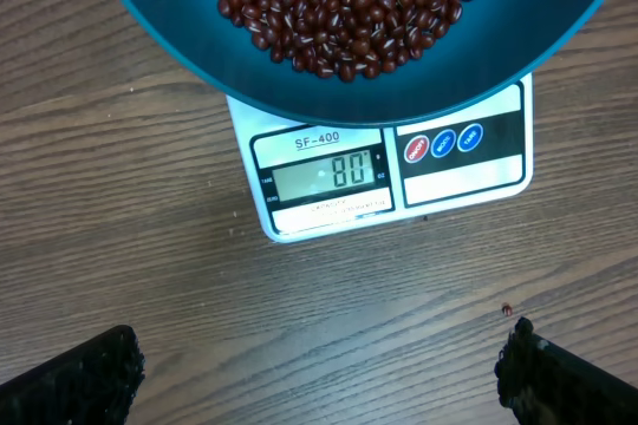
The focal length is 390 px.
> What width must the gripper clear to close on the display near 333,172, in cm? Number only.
1.8
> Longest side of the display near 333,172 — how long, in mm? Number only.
52
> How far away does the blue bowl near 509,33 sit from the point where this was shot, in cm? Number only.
13.9
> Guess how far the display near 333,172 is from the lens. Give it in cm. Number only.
20.5
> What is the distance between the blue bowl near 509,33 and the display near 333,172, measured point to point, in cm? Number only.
10.1
